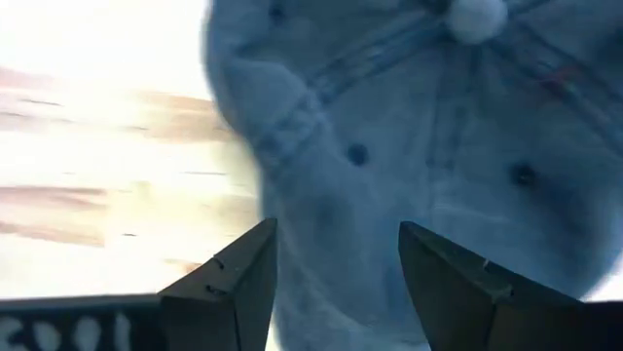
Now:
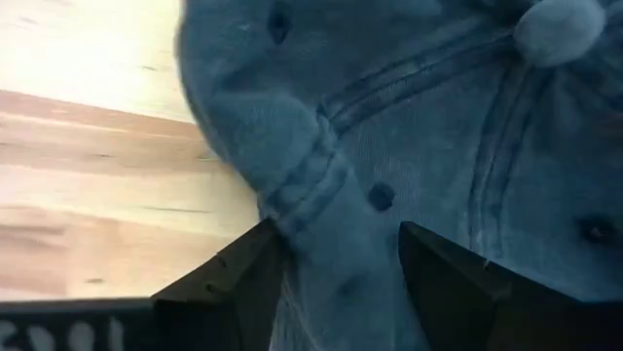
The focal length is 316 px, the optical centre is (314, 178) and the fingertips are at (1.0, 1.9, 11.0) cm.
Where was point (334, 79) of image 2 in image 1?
[318, 58]
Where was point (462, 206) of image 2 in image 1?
[422, 161]
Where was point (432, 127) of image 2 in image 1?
[397, 98]
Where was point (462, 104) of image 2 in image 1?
[418, 79]
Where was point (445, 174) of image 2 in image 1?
[408, 136]
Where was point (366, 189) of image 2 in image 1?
[345, 147]
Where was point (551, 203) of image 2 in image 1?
[489, 156]
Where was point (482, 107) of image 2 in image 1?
[433, 81]
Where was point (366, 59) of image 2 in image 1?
[342, 44]
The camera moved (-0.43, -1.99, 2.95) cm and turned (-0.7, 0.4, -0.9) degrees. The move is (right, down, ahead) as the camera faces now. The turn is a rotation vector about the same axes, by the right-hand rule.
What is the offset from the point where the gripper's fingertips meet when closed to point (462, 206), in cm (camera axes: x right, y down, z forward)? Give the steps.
In image 1: (422, 161)
Lens distortion: small
With the camera's turn undone = (422, 161) rotated by (0.7, -0.4, 0.9) degrees = (420, 159)
Shift in y = 159 - 206 = -47 px
Pixels from centre = 159 - 178 = -19 px
Depth = (focal length · move down - pixels from centre · move ahead) / shift = (316 · (-1.99) - (-19) · 2.95) / (-47) = (-628.84 - (-56.05)) / (-47) = -572.79 / (-47) = 12.2 cm
Right of the camera = (x - centre x) · depth / focal length = (462 - 314) · 12.2 / 316 = 5.7 cm
Down from the camera = (y - centre y) · depth / focal length = (206 - 178) · 12.2 / 316 = 1.1 cm
Offset = (right, down, depth) - fingertips = (5.7, 1.1, 12.2) - (1.0, 1.9, 11.0) = (4.7, -0.8, 1.2) cm
Is that point where the fingertips would close? maybe
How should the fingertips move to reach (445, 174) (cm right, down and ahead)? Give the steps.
In image 1: (408, 136)
Lens distortion: small
With the camera's turn undone = (408, 136) rotated by (0.7, -0.4, 0.9) degrees = (406, 134)
Shift in y = 134 - 174 = -40 px
Pixels from centre = 134 - 178 = -44 px
Depth = (focal length · move down - pixels from centre · move ahead) / shift = (316 · (-1.99) - (-44) · 2.95) / (-40) = (-628.84 - (-129.8)) / (-40) = -499.04 / (-40) = 12.5 cm
Right of the camera = (x - centre x) · depth / focal length = (445 - 314) · 12.5 / 316 = 5.2 cm
Down from the camera = (y - centre y) · depth / focal length = (174 - 178) · 12.5 / 316 = -0.2 cm
Offset = (right, down, depth) - fingertips = (5.2, -0.2, 12.5) - (1.0, 1.9, 11.0) = (4.2, -2.1, 1.5) cm
Is that point where the fingertips would close? no
